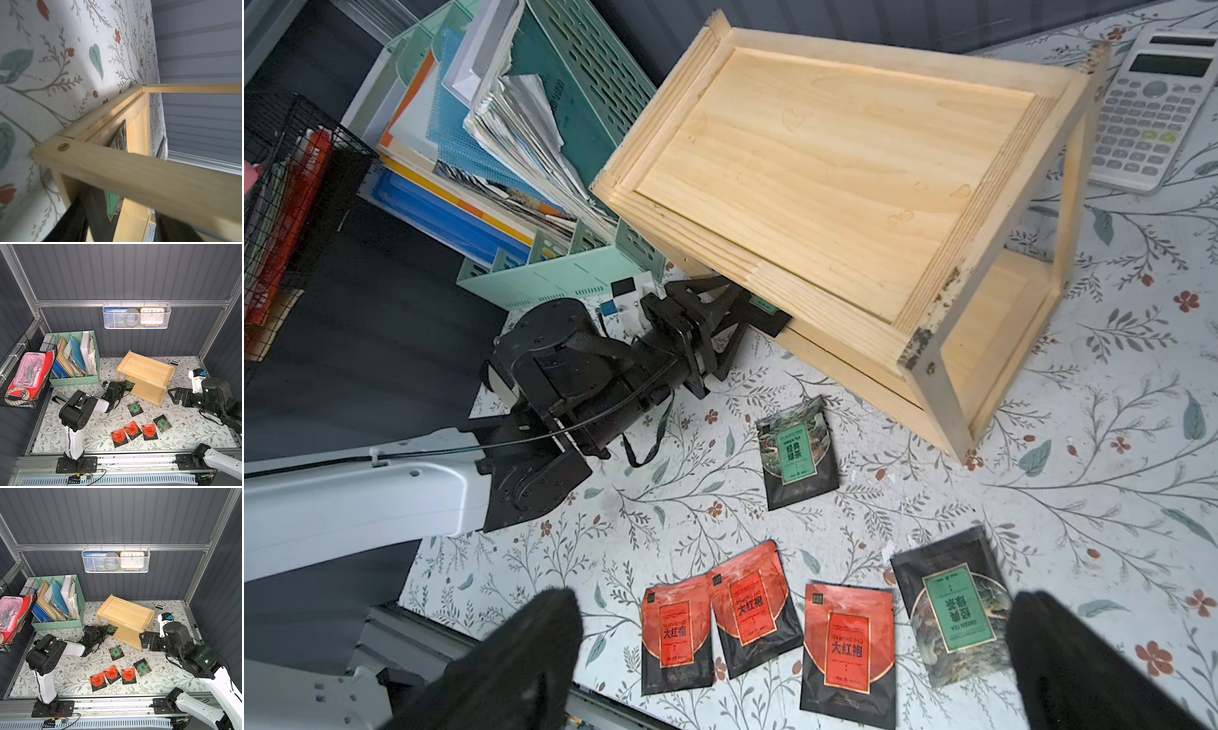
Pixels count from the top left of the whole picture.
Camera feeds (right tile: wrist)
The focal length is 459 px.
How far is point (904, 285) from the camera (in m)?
0.24
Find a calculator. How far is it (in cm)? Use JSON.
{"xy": [1155, 107], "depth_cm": 42.5}
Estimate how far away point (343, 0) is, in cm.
61.5
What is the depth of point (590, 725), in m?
0.46
